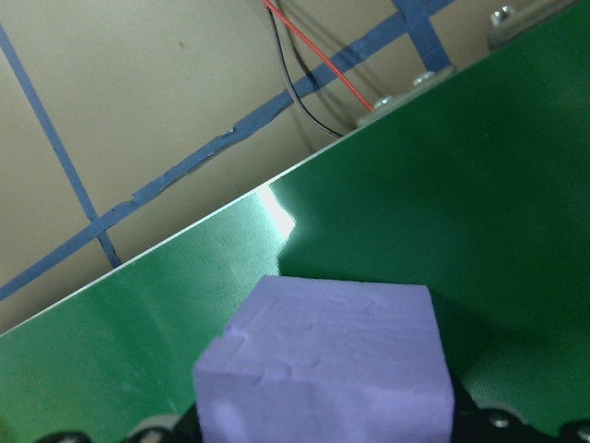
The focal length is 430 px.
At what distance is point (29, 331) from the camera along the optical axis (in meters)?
0.23

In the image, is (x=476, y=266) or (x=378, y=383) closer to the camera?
(x=378, y=383)

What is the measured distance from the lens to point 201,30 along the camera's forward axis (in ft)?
0.76

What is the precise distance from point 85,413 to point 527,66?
9.92 inches

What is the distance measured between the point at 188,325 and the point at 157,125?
0.13 metres

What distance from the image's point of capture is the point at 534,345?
12.8cm

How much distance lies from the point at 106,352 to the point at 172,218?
0.09 metres

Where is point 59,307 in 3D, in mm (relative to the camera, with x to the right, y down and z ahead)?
(-120, 43, 213)

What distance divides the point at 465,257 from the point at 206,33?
181 mm

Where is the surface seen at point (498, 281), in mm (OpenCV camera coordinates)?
(60, 18, 129)

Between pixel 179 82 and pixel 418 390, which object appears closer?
pixel 418 390

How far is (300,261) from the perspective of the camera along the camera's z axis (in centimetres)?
15.4

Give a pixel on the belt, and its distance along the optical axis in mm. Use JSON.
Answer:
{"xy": [461, 185], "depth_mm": 127}

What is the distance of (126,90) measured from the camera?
0.26 meters

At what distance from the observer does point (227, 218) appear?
16.1 cm

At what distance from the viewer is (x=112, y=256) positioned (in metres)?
0.29

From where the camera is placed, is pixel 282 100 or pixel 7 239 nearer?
pixel 282 100

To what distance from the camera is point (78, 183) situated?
0.29 meters
